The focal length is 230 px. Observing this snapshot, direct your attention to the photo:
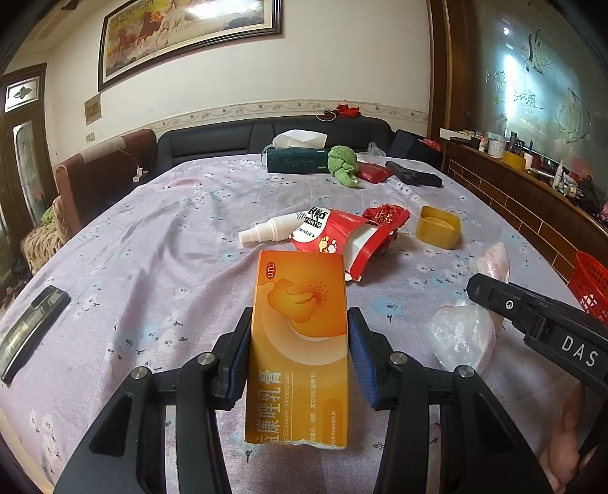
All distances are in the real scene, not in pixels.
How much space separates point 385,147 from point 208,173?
4.176 ft

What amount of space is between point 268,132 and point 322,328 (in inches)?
63.30

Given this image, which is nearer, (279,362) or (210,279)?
(279,362)

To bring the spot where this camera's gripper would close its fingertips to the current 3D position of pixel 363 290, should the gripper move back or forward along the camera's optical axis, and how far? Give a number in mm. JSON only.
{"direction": "forward", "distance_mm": 87}

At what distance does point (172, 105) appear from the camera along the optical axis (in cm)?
148.0

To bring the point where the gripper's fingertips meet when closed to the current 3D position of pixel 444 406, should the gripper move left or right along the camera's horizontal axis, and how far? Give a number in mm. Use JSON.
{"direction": "right", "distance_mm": 51}

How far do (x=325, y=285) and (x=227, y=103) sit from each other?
194.2 centimetres

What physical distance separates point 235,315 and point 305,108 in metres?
1.786

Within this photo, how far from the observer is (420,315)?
7.41 inches

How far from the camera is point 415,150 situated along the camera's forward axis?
1.193 metres

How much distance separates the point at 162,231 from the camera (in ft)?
0.976

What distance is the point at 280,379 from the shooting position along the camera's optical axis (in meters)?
0.089

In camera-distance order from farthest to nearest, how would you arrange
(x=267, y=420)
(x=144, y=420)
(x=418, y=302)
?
1. (x=418, y=302)
2. (x=267, y=420)
3. (x=144, y=420)

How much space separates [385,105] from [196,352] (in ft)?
6.411

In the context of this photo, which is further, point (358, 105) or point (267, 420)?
point (358, 105)

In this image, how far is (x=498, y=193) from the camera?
0.690 meters

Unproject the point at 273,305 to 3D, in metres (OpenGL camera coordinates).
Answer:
(-0.014, -0.025, -0.110)

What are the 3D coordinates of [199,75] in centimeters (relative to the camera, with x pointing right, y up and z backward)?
(-84.1, 144.4, -135.8)

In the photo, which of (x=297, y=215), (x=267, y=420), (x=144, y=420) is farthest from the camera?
(x=297, y=215)

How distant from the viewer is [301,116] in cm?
147.4

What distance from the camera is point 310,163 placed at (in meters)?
0.520

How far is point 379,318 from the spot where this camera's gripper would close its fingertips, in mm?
90

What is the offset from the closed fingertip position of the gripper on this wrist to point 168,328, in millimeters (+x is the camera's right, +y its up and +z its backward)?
(-111, -28, -33)

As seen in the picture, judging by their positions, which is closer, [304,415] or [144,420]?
[144,420]

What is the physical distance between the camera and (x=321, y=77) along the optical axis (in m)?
1.398

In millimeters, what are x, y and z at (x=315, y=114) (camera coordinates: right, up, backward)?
(94, 1057, -1557)

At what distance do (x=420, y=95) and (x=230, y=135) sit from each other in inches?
60.24
